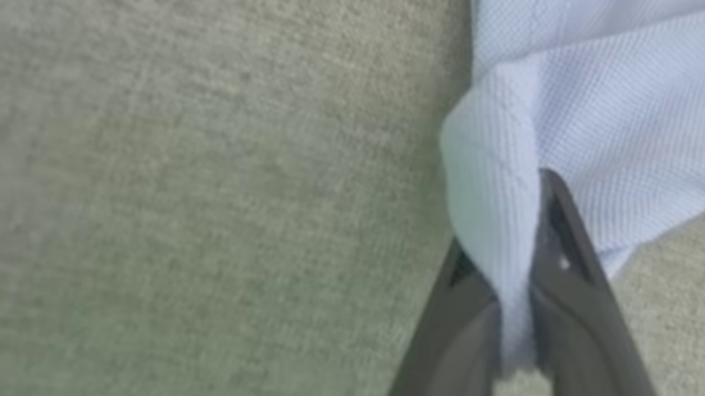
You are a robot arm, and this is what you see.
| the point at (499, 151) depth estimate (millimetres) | 88 |
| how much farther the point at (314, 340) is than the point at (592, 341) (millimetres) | 44 |
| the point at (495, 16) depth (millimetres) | 113 |
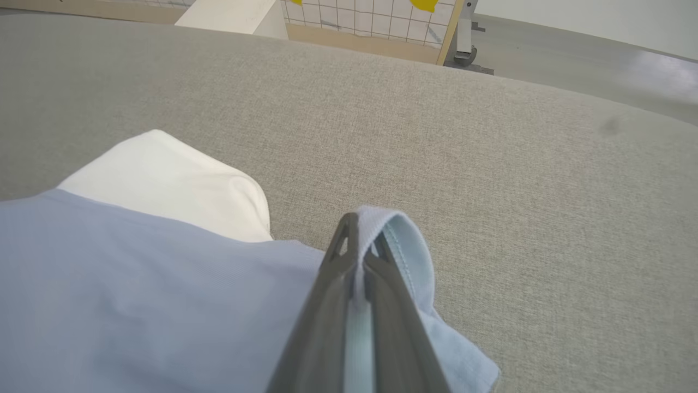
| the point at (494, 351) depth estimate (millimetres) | 158 |
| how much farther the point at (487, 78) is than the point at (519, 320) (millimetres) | 110 |
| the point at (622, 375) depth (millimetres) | 155 |
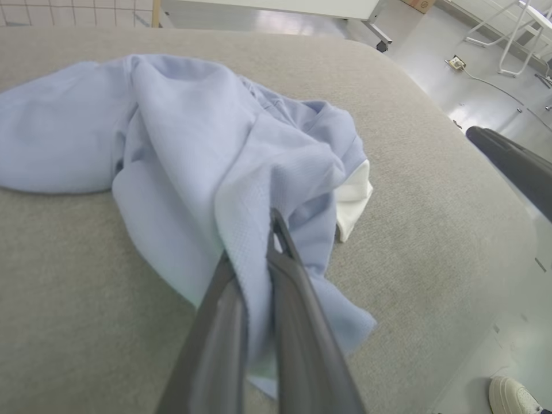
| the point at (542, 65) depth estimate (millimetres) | 2612 |
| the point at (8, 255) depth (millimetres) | 141 |
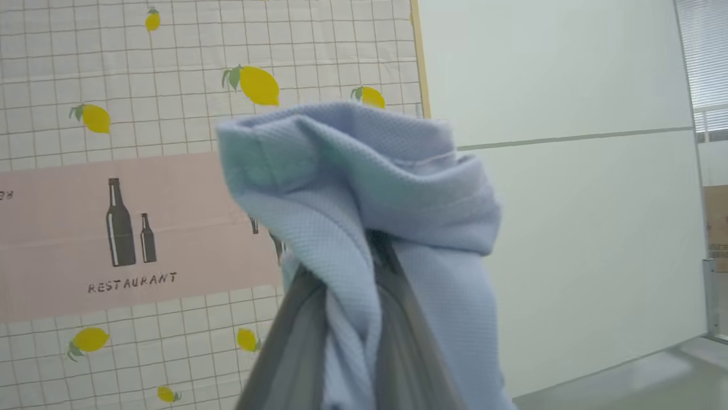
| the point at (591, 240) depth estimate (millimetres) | 1189 |
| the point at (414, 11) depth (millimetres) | 805 |
